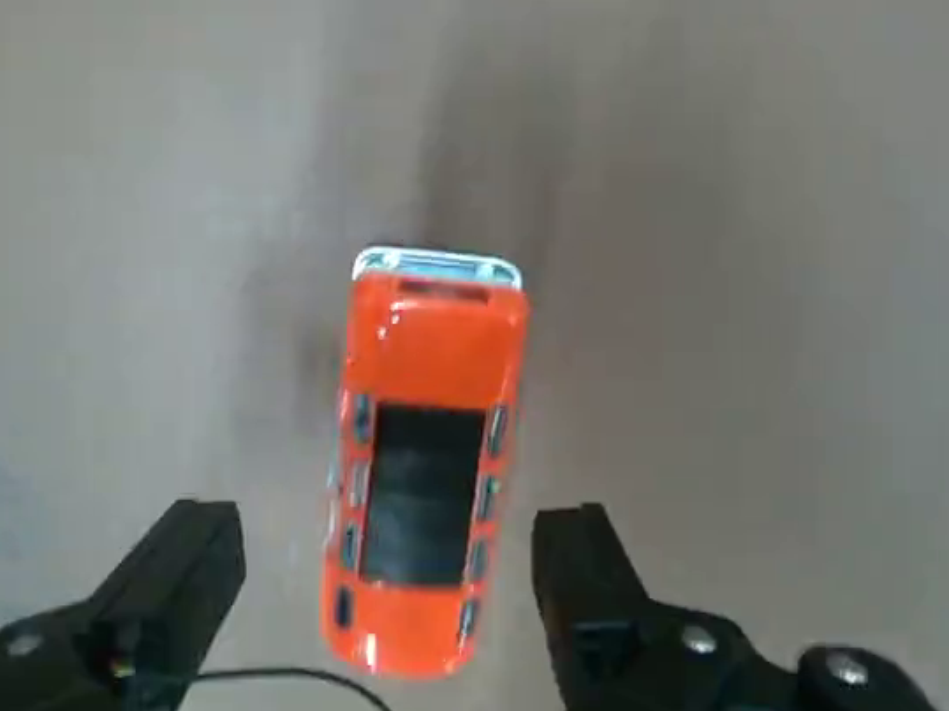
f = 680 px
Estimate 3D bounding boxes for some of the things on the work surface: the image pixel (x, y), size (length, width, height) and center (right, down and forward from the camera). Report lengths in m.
1. orange toy car: [428, 395]; [0.113, 0.045, 0.053]; [-0.017, 0.025, 0.202] m

